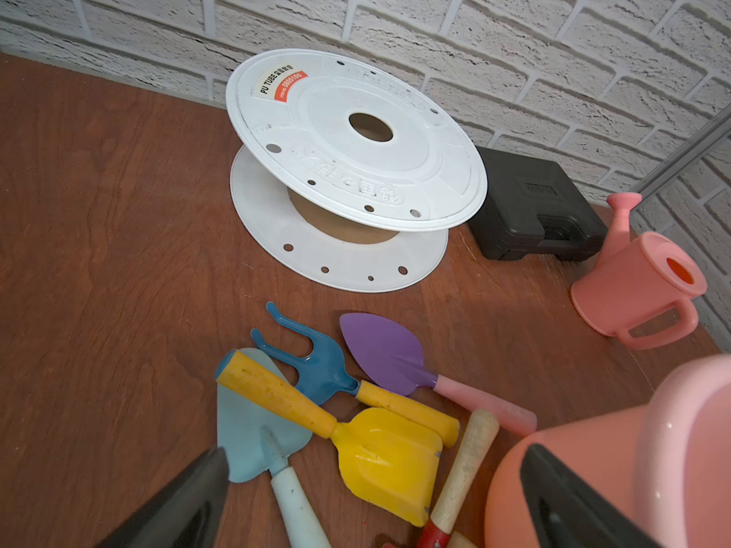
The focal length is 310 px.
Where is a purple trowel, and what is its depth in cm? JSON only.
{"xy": [384, 347], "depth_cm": 31.7}
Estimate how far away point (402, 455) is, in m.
0.262
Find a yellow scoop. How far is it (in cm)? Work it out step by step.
Position in the image: (387, 450)
Endpoints: (219, 374), (433, 483)
Size in the image = √((433 - 219)² + (483 - 374)²) = 240 px
Physical size ≈ 19.1 cm
Depth = focal length · physical size / size in the image = 310 · 19.1 / 240 = 24.7 cm
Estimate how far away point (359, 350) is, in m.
0.305
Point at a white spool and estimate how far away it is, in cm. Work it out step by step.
Position in the image: (344, 135)
Endpoints: (227, 84), (445, 247)
Size in the image = √((445 - 227)² + (247 - 84)²) = 272 px
Physical size ≈ 30.8 cm
Depth = focal length · physical size / size in the image = 310 · 30.8 / 272 = 35.1 cm
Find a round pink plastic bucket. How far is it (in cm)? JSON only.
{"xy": [661, 450], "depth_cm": 13.7}
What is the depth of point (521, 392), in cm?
35.3
